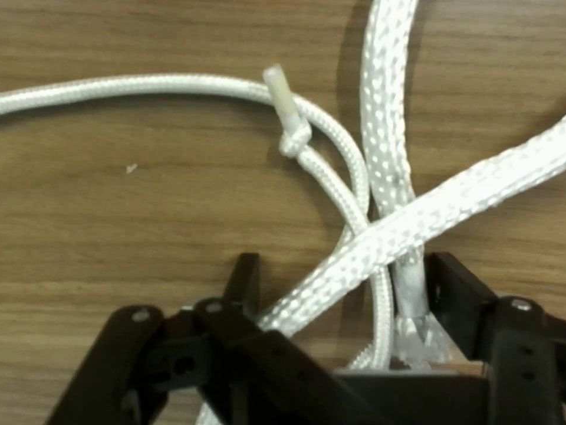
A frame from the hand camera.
1. Which is at a greater distance from the camera, the spot at (303, 360) or the table at pixel (90, 236)? Answer in a sentence.
The more distant is the table at pixel (90, 236).
2. How far would I have to move to get from the spot at (112, 163) to the table at pixel (90, 236) in a straight line? Tell me briefly.
Just about 3.0 cm.
3. What's the camera depth reading for the spot at (475, 41)? Tell me briefly.
Maybe 15.1 cm.
4. What's the camera's distance to the tabletop at pixel (61, 236)? Answer in a sentence.
It's 15.8 cm away.
